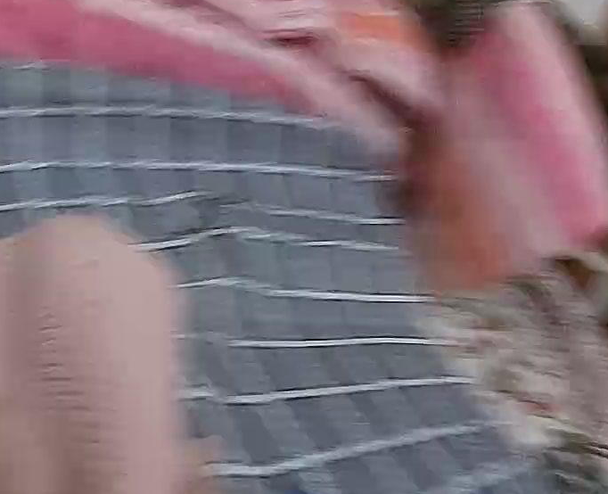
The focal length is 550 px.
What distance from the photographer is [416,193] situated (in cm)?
53.1

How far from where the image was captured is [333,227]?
1.289ft

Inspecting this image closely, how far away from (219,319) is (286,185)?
0.165 metres

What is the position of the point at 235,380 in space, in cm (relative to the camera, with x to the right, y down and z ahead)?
(-2.8, 5.6, 22.6)

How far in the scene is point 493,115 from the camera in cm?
47.2

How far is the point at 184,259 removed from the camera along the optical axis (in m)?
0.293

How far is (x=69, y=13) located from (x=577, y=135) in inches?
16.59

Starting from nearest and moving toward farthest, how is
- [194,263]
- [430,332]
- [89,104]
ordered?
[194,263]
[89,104]
[430,332]

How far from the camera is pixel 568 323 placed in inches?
20.60

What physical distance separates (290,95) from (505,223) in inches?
7.98

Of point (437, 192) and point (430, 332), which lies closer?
point (430, 332)

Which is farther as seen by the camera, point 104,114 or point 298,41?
point 298,41

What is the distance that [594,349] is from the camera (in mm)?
490

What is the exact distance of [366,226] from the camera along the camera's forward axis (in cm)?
41.8

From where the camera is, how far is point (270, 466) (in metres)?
0.192

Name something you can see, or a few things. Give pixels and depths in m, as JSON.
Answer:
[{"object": "grey checked blanket", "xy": [260, 316], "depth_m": 0.285}]

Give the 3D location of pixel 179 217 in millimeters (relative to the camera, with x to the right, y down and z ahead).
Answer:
(-72, -18, 320)

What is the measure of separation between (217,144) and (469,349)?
23.7 centimetres
